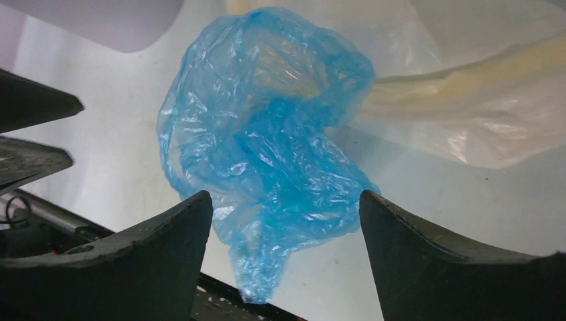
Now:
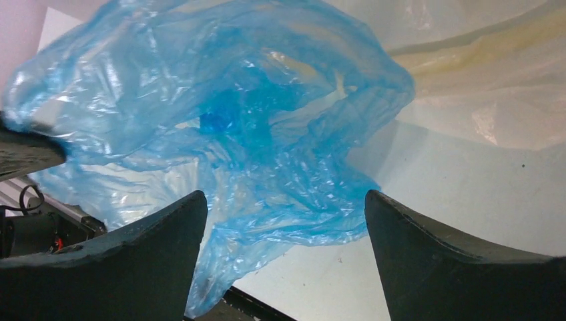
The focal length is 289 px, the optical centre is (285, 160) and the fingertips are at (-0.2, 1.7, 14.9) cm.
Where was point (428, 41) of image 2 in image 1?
[411, 74]
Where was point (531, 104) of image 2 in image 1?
[493, 132]
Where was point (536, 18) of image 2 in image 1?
[496, 62]
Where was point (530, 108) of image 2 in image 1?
[492, 135]
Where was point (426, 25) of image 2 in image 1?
[409, 61]
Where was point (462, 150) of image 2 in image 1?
[439, 167]
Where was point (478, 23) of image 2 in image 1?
[451, 62]
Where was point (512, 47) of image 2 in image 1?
[478, 82]
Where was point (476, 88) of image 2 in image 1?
[450, 117]
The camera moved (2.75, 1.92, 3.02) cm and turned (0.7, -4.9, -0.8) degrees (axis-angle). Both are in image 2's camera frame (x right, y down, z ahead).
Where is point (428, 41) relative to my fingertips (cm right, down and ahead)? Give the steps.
Same point in image 1: (411, 74)
Lens distortion: small
Corrected for the turn = (411, 74) rotated by (-0.7, 4.9, 0.8) degrees = (442, 76)
Shift in y = 76 - 41 = 35 px
Pixels from centre = 76 - 160 = -84 px
Depth = (focal length · move down - pixels from centre · move ahead) / shift = (289 · 1.92 - (-84) · 3.02) / 35 = (554.88 - (-253.68)) / 35 = 808.56 / 35 = 23.1 cm
Right of the camera ≈ 11.6 cm
Down from the camera ≈ -9.6 cm
Offset = (right, down, depth) - fingertips = (11.6, -9.6, 23.1) - (-0.2, 1.7, 14.9) = (11.8, -11.3, 8.2) cm
Would closing now pinch that exact spot? no
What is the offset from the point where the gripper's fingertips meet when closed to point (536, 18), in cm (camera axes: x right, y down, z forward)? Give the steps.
Same point in image 1: (496, 62)
Lens distortion: small
Corrected for the turn = (496, 62) rotated by (-0.7, 4.9, 0.8) degrees = (537, 62)
Shift in y = 62 - 18 = 44 px
Pixels from centre = 62 - 160 = -98 px
Depth = (focal length · move down - pixels from centre · move ahead) / shift = (289 · 1.92 - (-98) · 3.02) / 44 = (554.88 - (-295.96)) / 44 = 850.84 / 44 = 19.3 cm
Right of the camera ≈ 17.0 cm
Down from the camera ≈ -9.6 cm
Offset = (right, down, depth) - fingertips = (17.0, -9.6, 19.3) - (-0.2, 1.7, 14.9) = (17.2, -11.3, 4.4) cm
Would closing now pinch that exact spot? no
